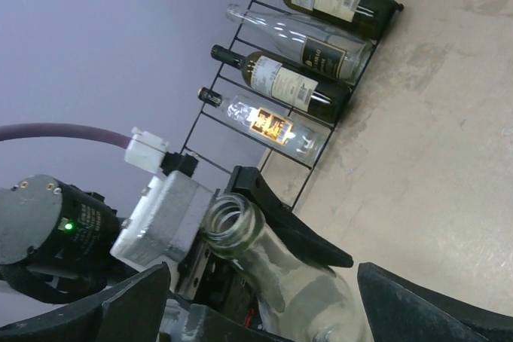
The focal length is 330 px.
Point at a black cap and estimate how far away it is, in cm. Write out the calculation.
Location: (210, 97)
Edge pixels: (198, 91), (220, 102)
Size in the image = sqrt((220 - 198)^2 + (102 - 91)^2) = 25 px
True size: about 5.3 cm
Distance from the camera = focal length * true size / size in the image = 330 * 5.3 / 25 = 70.0 cm
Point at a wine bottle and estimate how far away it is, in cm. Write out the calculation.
Location: (312, 93)
Edge pixels: (270, 97), (285, 61)
Size in the image = sqrt((285 - 270)^2 + (97 - 61)^2) = 39 px
True size: about 7.0 cm
Distance from the camera = focal length * true size / size in the image = 330 * 7.0 / 39 = 59.2 cm
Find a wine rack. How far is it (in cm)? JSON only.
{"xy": [237, 39], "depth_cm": 68.7}
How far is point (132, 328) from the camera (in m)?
0.10
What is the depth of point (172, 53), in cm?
74.2
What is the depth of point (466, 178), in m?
0.39
